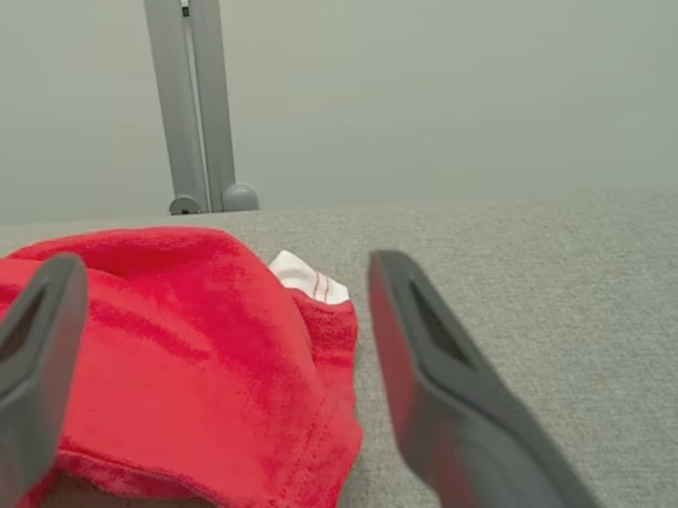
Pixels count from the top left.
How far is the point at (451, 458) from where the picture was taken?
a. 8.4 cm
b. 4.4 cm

a.

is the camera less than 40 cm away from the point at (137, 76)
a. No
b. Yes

a.

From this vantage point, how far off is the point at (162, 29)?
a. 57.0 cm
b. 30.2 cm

a.

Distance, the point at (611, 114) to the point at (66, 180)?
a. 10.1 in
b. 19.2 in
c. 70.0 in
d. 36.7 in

b.

